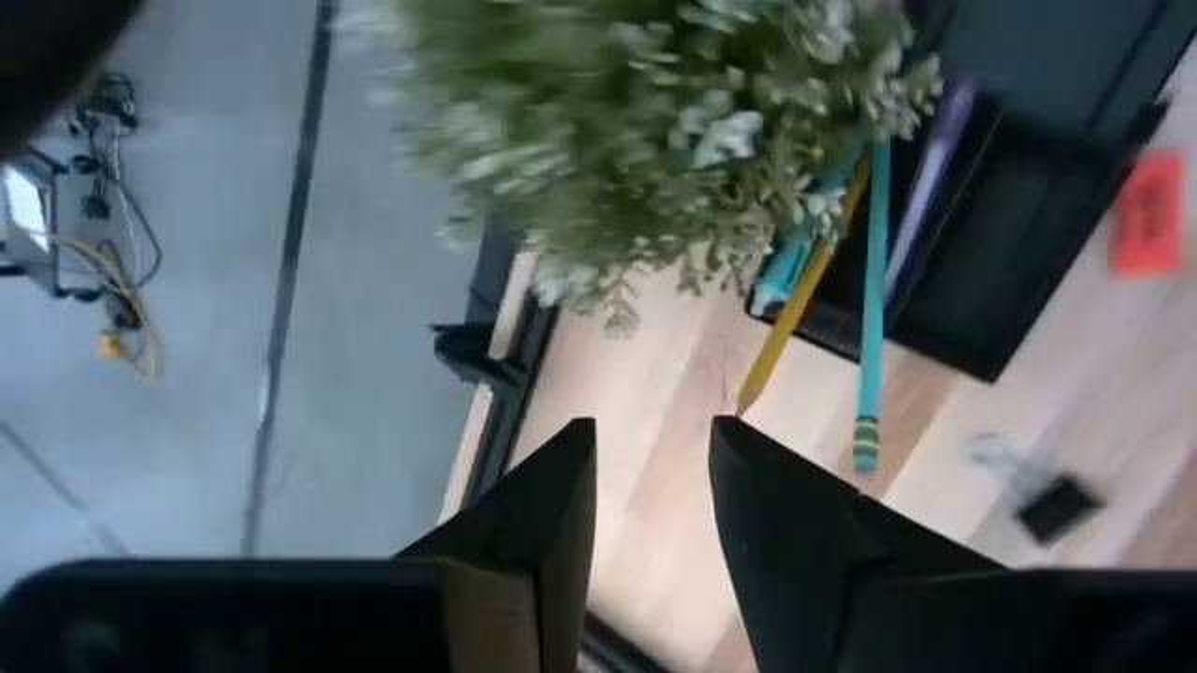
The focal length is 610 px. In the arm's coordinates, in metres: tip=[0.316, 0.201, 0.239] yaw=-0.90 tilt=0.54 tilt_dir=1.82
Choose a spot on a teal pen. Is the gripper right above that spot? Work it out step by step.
Teal pen: at (874, 318)
Where the gripper would land: (847, 322)
Error right in the picture ≈ 0.023 m
Error up in the picture ≈ 0.013 m
Picture right, in the arm's axes = (cos(yaw), sin(yaw)) = (cos(-0.90), sin(-0.90)) = (0.622, -0.783)
Picture up, in the arm's axes = (-sin(yaw), cos(yaw)) = (0.783, 0.622)
Move = error right * picture right + error up * picture up = 0.023 * (0.622, -0.783) + 0.013 * (0.783, 0.622) = (0.024, -0.010) m
Target = tip + move = (0.316, 0.201) + (0.024, -0.010) = (0.340, 0.191) m
Distance to move = sqrt(0.024^2 + (-0.010)^2) = 0.026 m
Lined up (within 0.02 m)? 0.026 >= 0.02, so no
